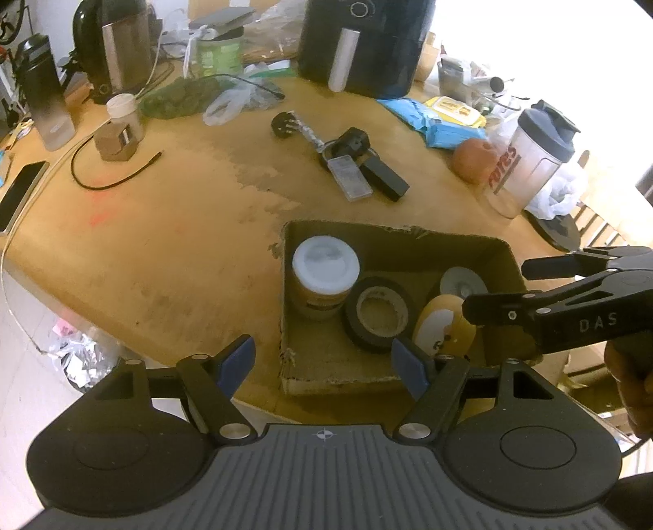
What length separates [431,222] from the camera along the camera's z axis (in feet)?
1.249

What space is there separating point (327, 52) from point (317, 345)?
53.4 centimetres

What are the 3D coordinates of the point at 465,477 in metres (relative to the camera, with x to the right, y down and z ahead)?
(0.027, 0.039, 0.043)

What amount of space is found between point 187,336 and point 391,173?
1.043 ft

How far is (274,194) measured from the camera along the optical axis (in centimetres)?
36.2

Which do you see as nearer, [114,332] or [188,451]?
[188,451]

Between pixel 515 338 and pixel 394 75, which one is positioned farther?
pixel 394 75

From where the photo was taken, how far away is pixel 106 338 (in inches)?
9.31

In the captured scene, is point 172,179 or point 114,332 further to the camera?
point 172,179

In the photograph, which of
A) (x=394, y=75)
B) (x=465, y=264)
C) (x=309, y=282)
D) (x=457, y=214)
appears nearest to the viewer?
(x=309, y=282)

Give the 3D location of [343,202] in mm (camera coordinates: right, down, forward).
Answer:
(25, -87, 372)

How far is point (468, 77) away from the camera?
465 mm

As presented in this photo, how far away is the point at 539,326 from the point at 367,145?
0.362m

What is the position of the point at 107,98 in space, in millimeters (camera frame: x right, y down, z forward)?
(-452, -362, 433)

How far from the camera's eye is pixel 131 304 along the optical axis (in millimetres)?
259

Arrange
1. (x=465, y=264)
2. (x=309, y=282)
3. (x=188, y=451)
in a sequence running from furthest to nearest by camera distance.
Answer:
1. (x=465, y=264)
2. (x=309, y=282)
3. (x=188, y=451)

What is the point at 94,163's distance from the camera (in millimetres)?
349

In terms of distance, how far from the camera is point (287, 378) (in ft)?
0.611

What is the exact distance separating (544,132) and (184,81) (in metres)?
0.551

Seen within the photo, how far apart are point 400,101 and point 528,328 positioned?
1.819ft

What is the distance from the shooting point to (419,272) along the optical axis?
1.067ft

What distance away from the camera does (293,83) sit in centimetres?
53.7

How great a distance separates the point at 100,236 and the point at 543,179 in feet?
1.883
